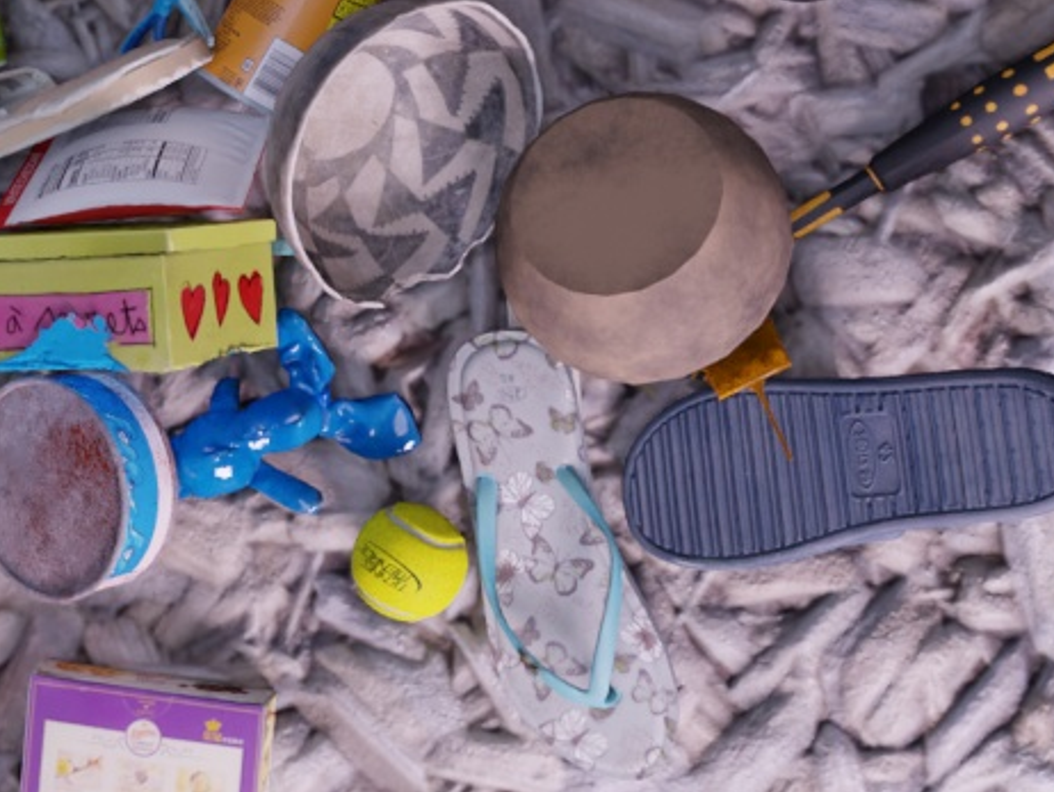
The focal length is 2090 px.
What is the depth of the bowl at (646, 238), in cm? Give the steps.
Opposite edges: (496, 242), (795, 244)
Actual span ≈ 16.1 cm
Apparent span = √((795 − 496)² + (244 − 242)²) = 299 px
Distance from the camera = focal length × actual span ÷ apparent span = 2090 × 16.1 ÷ 299 = 112.5 cm
